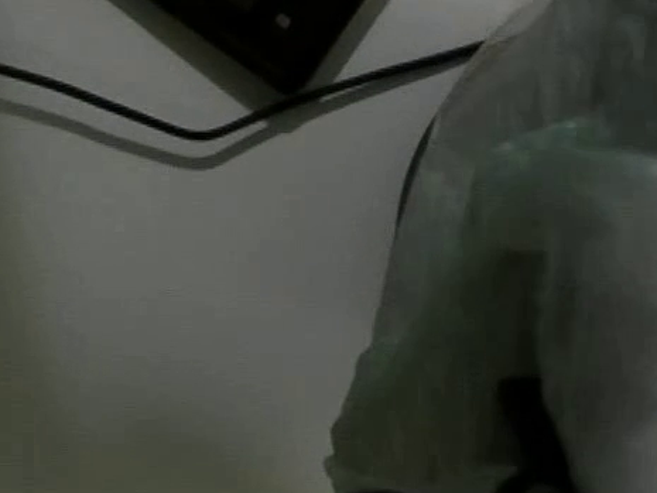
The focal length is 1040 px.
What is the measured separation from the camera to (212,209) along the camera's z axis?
413 millimetres

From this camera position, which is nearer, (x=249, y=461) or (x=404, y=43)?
(x=404, y=43)

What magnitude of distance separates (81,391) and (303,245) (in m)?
0.109

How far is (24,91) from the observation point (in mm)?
390

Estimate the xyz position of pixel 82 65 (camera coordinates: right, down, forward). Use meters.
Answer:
(-0.090, -0.066, 0.391)

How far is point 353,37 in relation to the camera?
406 millimetres

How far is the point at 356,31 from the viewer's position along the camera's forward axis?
1.332ft

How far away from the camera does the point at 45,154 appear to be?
1.301 feet

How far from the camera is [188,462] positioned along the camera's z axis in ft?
1.446

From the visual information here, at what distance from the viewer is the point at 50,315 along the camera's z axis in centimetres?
41.3

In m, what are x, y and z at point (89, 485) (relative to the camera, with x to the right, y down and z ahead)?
(-0.101, 0.102, 0.436)

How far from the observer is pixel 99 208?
0.406 m

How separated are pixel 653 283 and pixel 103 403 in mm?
340

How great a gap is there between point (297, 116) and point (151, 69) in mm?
57

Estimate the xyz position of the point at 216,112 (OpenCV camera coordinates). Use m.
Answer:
(-0.042, -0.051, 0.403)

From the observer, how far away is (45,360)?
0.418 metres

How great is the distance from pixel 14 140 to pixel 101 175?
0.033 m

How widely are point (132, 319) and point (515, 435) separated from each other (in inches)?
11.53
